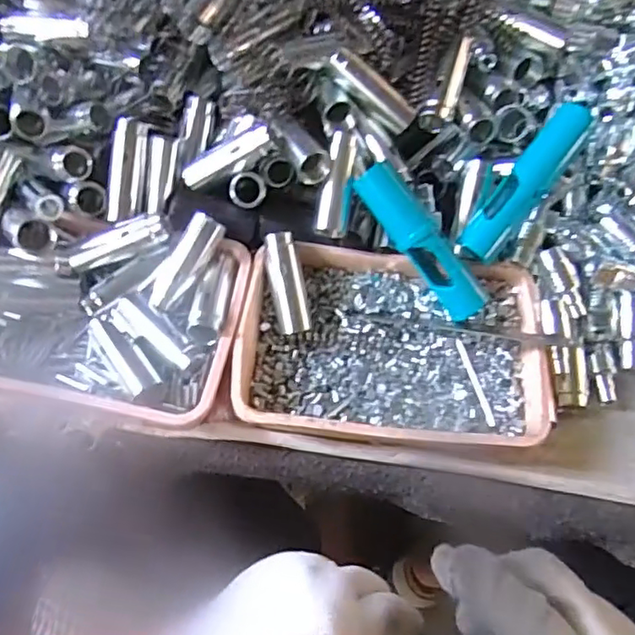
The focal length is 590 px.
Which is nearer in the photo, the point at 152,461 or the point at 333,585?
the point at 333,585

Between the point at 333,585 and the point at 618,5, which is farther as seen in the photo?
the point at 618,5

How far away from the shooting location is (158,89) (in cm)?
41.3

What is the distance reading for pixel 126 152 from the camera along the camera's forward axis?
1.353 ft

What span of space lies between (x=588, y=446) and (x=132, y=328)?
1.055ft

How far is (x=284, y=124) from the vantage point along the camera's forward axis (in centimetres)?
42.0

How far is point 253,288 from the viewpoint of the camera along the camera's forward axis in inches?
16.15

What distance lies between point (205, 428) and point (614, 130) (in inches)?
13.95

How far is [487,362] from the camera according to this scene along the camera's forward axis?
0.412 meters

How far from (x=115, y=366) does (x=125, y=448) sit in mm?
57

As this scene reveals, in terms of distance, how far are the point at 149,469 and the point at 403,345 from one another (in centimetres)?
19.3

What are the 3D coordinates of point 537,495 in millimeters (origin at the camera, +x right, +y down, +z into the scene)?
(145, 117, 391)

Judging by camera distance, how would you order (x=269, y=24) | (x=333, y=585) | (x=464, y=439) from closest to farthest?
(x=333, y=585) → (x=464, y=439) → (x=269, y=24)

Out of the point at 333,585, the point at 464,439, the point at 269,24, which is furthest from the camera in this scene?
the point at 269,24

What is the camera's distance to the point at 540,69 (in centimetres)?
44.0

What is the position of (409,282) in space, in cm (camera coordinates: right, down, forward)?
(6.8, -2.6, 43.8)

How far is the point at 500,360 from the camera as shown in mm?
413

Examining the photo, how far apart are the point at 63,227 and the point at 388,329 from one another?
0.240 metres

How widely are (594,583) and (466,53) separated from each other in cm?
45.4

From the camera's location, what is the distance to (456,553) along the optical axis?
24.5 cm

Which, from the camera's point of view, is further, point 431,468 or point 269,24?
point 269,24

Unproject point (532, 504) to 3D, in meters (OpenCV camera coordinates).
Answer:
(0.142, 0.124, 0.393)

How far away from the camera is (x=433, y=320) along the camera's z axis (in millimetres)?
425
